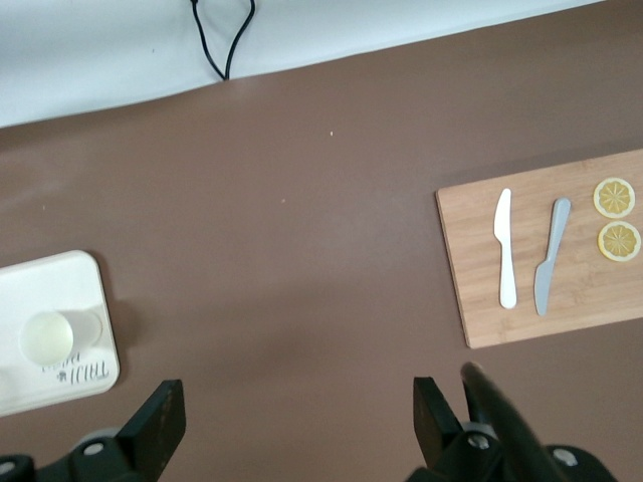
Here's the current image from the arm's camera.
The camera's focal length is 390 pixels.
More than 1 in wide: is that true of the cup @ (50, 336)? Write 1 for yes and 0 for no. 1
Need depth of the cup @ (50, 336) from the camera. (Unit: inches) 21.0 in.
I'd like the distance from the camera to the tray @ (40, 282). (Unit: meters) 0.604 m.
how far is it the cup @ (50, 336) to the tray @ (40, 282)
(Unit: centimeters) 11.8 cm.
